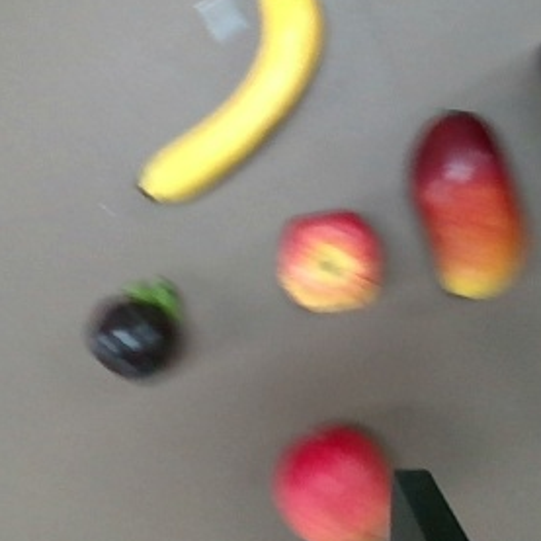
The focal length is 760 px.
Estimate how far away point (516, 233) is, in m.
0.478
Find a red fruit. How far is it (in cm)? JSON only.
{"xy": [334, 477], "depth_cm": 48.9}
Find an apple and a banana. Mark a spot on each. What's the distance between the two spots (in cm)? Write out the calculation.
Apple: pixel (329, 262), depth ~ 47.9 cm
Banana: pixel (208, 151), depth ~ 51.6 cm
Gap in the image plane ~ 10.6 cm
Depth gap = 51.6 - 47.9 = 3.7 cm
Straight-line distance = sqrt(gap in the image plane**2 + depth gap**2) = sqrt(10.6**2 + 3.7**2) = 11.2 cm
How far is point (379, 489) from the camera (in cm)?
49.4
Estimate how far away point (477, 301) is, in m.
0.529
